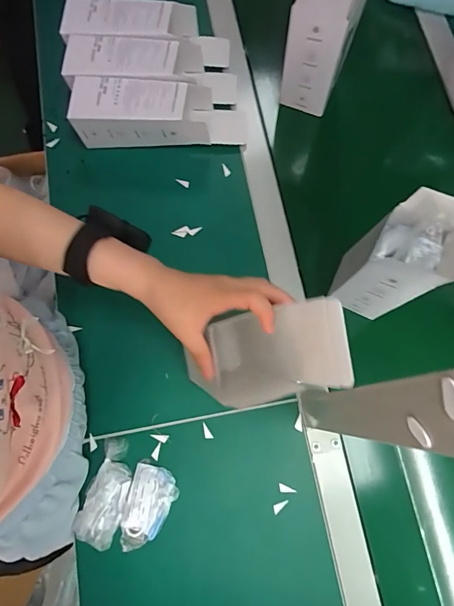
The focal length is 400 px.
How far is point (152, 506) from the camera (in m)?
0.467
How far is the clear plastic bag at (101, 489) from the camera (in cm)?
47.3
